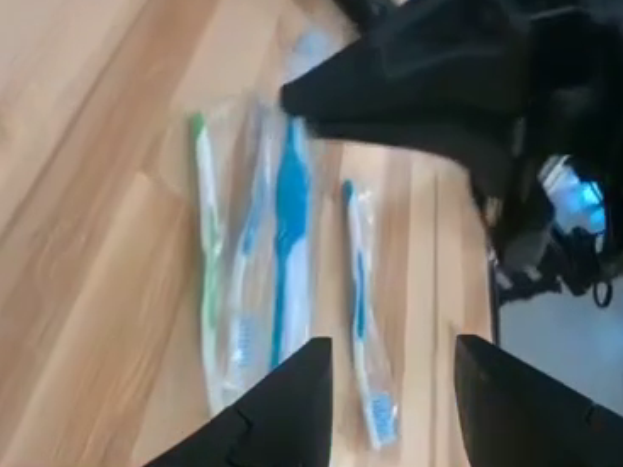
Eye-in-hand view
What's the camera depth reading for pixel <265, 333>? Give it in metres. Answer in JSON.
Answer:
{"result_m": 0.289}
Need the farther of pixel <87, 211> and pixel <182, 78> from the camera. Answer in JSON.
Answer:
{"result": "pixel <182, 78>"}
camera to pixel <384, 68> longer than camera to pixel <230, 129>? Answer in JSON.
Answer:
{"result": false}
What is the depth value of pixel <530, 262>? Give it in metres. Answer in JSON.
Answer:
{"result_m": 0.231}
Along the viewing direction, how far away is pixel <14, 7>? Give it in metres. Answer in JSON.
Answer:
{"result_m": 0.249}
